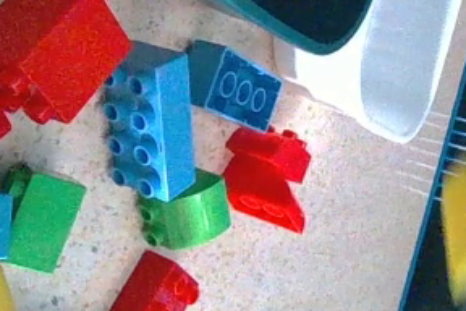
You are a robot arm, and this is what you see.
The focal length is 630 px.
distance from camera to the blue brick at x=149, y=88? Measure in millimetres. Estimated at 253 mm.
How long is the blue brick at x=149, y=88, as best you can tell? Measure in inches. close to 2.5 in
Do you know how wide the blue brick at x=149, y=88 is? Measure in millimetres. Close to 35 mm.
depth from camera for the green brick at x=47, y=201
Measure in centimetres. Somewhere near 21.6 cm.
